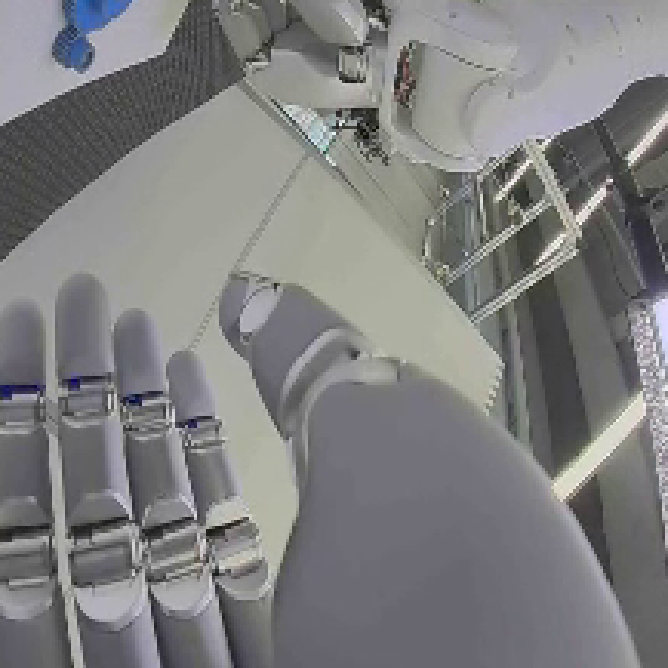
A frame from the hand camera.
Q1. Does the camera see point (614, 490) at a greater distance than point (100, 100)? Return JSON.
A1. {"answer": true}

Q2. Depth of point (78, 217) minus depth of point (100, 50)? Report lengths in feet. Roughly is fine. Return JSON.
A2. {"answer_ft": 3}

Q3. Could you check which is nearer to the camera, point (604, 355) or point (361, 244)? Return JSON.
A3. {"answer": "point (361, 244)"}

